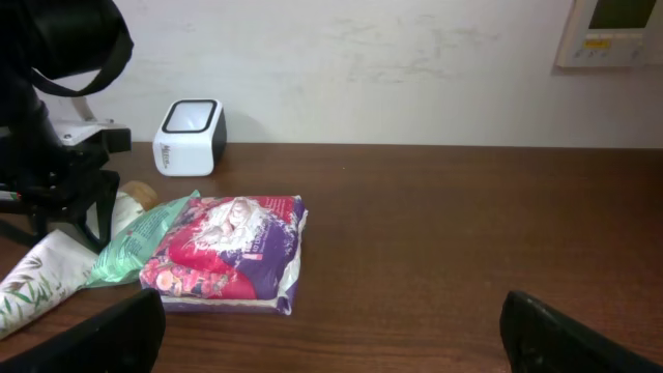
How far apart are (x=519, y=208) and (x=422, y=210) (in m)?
0.131

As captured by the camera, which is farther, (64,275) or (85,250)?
(85,250)

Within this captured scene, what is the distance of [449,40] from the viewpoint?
54.1 centimetres

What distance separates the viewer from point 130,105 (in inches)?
24.44

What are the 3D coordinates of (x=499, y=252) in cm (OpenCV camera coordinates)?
(18.9, 7.4, 36.8)

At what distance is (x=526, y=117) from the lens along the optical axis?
1.962ft

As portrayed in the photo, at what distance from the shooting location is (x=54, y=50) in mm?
231

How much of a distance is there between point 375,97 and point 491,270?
0.358 meters

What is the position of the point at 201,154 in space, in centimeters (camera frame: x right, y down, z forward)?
(-19.1, -4.6, 50.5)

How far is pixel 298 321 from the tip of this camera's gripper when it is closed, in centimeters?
21.6

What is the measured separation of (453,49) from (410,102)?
10.6cm

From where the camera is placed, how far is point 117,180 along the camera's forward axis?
1.161 ft

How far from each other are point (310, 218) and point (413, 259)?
137 mm

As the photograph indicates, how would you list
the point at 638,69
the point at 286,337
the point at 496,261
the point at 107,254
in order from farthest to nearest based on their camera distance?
the point at 638,69 > the point at 496,261 > the point at 107,254 > the point at 286,337

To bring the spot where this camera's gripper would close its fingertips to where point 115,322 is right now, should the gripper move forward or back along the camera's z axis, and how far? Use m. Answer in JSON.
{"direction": "back", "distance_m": 0.019}

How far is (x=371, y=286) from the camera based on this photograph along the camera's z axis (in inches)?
12.81

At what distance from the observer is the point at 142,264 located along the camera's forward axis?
294 millimetres

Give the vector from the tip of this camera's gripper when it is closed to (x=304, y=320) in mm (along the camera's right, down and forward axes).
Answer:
(-21, 83, 198)

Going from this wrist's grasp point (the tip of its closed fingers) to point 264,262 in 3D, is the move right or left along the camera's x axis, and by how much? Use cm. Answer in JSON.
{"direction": "left", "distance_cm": 5.3}

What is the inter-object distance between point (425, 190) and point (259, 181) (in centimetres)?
24.4

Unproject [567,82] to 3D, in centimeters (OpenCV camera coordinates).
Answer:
(40.5, -17.5, 56.5)

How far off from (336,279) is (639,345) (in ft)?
0.835

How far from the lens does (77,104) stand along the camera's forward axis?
617mm

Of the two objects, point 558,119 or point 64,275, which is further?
point 558,119

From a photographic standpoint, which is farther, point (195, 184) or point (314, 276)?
point (195, 184)

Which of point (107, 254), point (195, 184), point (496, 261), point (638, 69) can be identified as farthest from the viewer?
point (638, 69)

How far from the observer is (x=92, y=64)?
0.257 meters
